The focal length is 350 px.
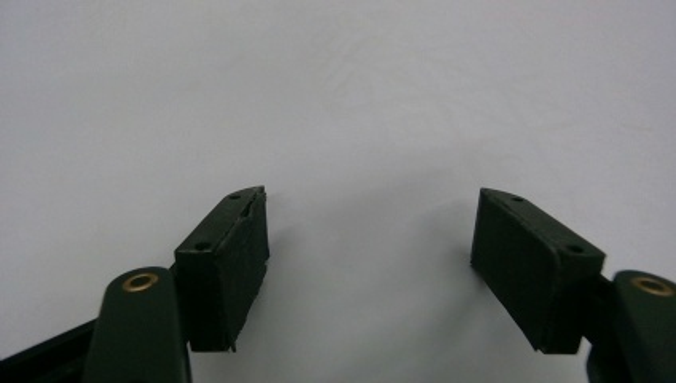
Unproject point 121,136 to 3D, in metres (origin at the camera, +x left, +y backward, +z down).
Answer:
(0.100, -0.159, -0.026)

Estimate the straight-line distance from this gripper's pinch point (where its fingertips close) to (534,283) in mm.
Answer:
52

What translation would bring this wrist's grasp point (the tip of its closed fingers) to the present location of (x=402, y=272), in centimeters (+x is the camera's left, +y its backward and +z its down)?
(-1.6, -2.4, 2.4)

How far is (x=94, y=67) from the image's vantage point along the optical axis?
0.171m

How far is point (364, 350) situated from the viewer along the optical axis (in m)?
0.124

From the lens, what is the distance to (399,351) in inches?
4.86

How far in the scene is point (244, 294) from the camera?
8.7 centimetres

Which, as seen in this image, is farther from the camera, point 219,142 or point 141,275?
point 219,142

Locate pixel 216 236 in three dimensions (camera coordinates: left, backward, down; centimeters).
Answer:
(2.7, -7.7, 1.0)

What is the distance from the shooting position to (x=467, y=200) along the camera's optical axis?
0.561 ft

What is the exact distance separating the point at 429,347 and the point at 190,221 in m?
0.105

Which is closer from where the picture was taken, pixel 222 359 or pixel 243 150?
pixel 222 359

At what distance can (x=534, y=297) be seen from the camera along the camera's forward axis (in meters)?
0.078

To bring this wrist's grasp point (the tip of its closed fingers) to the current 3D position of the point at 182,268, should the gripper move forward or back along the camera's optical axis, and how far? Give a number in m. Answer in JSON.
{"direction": "back", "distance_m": 0.042}

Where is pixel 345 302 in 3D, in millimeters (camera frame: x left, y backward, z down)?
(-3, -133, 42)

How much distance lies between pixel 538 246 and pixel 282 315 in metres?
0.091

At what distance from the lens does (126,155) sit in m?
0.155

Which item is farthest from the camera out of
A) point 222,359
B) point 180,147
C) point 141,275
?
point 180,147

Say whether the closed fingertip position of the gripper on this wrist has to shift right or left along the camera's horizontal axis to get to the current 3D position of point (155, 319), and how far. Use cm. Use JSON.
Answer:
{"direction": "left", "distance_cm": 4.1}

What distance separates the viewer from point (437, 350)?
12.4 cm

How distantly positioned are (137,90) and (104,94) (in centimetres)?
1.5

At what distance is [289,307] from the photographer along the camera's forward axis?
13.2 cm

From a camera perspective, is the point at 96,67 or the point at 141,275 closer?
the point at 141,275

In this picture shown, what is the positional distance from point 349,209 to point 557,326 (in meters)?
0.088

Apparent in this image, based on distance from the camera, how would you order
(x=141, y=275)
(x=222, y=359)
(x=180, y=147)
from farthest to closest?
(x=180, y=147), (x=222, y=359), (x=141, y=275)

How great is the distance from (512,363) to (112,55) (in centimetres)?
22.9

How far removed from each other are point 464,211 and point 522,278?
0.278 ft
